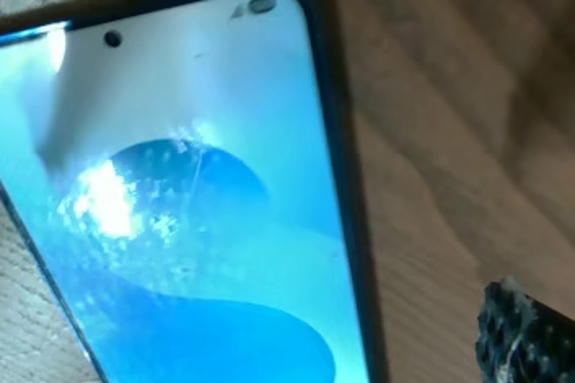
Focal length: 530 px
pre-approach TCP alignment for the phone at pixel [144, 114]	left 2 cm / up 3 cm
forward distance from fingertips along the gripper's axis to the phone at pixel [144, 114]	3 cm
